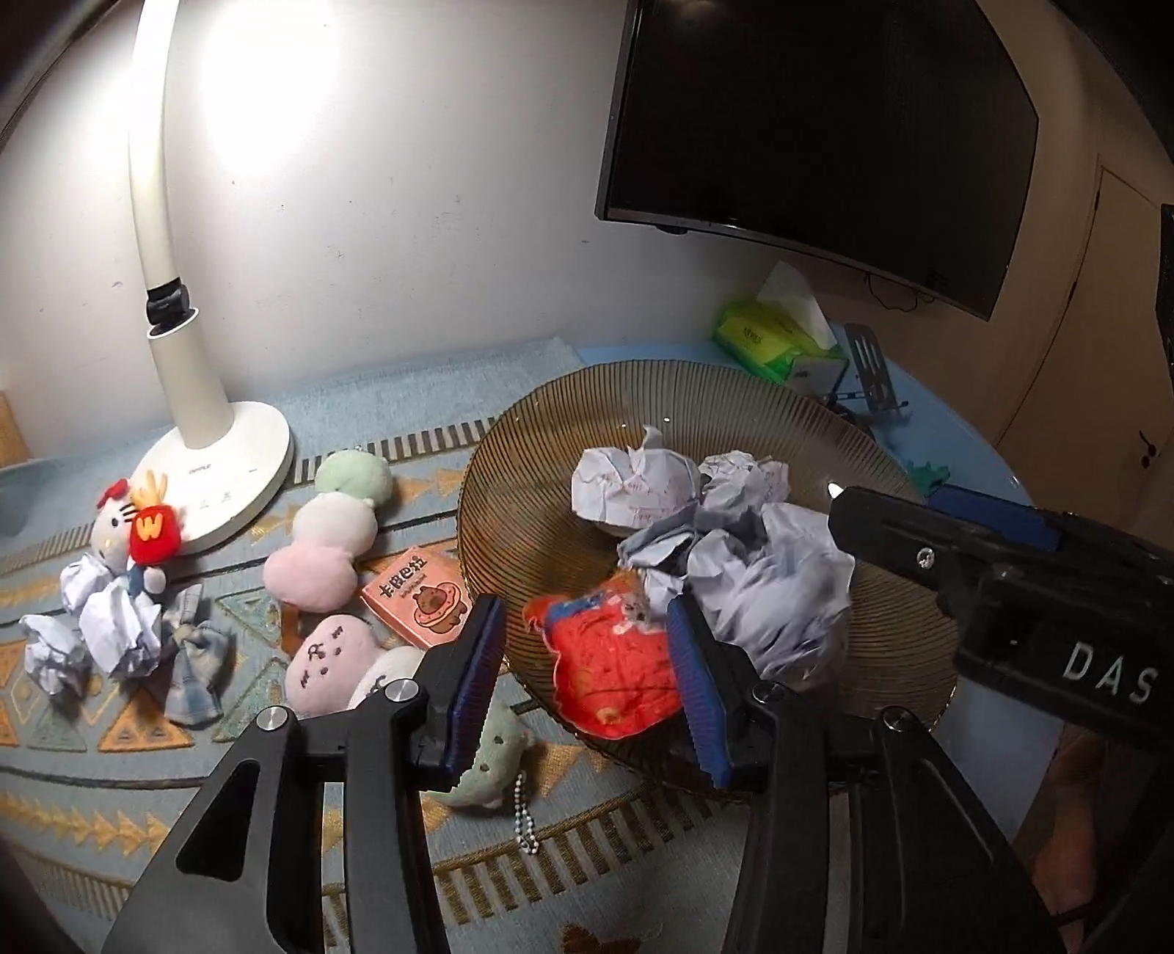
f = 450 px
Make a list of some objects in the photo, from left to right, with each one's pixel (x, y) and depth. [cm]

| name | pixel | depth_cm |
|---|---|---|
| plush ball toy | [315, 572] | 19.1 |
| plush ball toy | [323, 676] | 15.4 |
| plush ball toy | [359, 474] | 23.9 |
| plush ball toy | [400, 662] | 16.5 |
| orange capybara box | [423, 595] | 20.1 |
| plush ball toy | [504, 740] | 15.3 |
| red cloth pouch | [614, 678] | 14.7 |
| green tissue pack | [764, 338] | 42.7 |

